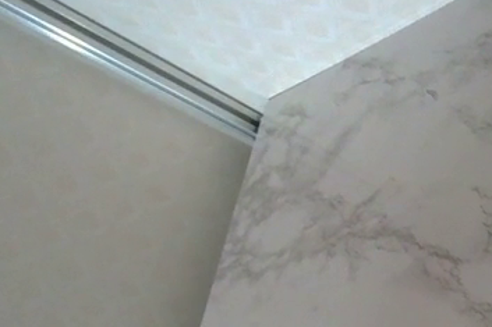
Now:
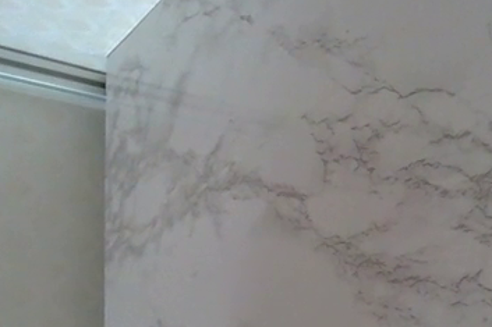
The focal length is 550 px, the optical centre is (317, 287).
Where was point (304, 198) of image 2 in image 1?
[458, 262]
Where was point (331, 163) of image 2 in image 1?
out of view
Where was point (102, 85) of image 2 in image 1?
[255, 123]
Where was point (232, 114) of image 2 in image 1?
[394, 173]
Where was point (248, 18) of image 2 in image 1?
[433, 93]
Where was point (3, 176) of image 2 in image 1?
[147, 179]
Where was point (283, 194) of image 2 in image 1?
[436, 254]
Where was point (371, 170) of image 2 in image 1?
out of view
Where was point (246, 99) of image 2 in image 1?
[413, 162]
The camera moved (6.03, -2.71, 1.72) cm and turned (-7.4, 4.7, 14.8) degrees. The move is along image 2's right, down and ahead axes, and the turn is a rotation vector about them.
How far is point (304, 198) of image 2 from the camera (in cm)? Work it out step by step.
Same point in image 1: (458, 262)
Lens distortion: small
Corrected for the turn = (458, 262) rotated by (7.4, -4.7, -14.8) degrees = (393, 162)
Disparity in x = 393 - 304 = 89 px
Pixels from centre = 393 - 317 = 76 px
Depth = (focal length * move right - pixels from centre * move ahead) / disparity = (550 * 6.03 - 76 * 1.72) / 89 = (3316.5 - 130.72) / 89 = 3185.78 / 89 = 35.8 cm
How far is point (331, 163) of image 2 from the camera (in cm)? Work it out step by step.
Same point in image 1: out of view, so can't triangulate
Depth ~ 33.5 cm
